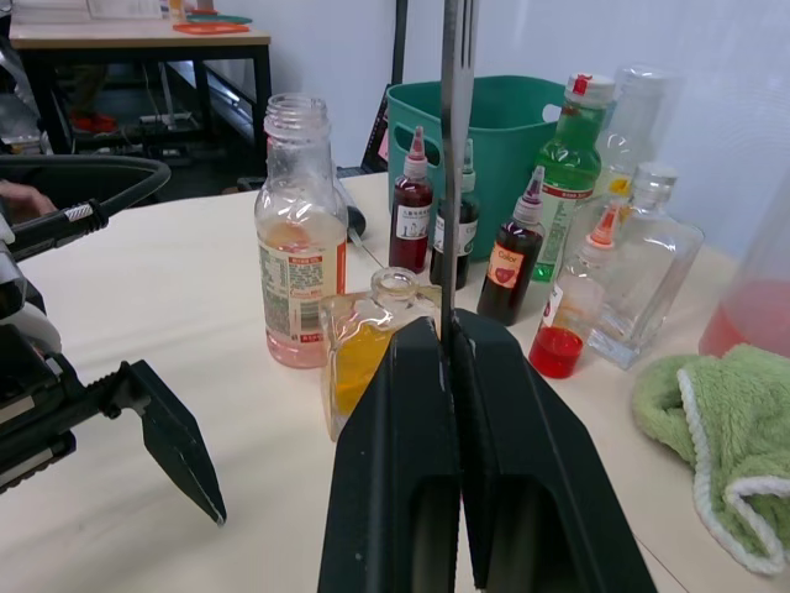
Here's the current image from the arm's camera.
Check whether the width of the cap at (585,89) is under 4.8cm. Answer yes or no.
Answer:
Yes
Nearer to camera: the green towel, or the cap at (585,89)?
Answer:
The green towel
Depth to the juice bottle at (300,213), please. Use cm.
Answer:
30.5cm
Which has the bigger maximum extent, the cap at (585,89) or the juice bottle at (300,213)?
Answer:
The juice bottle
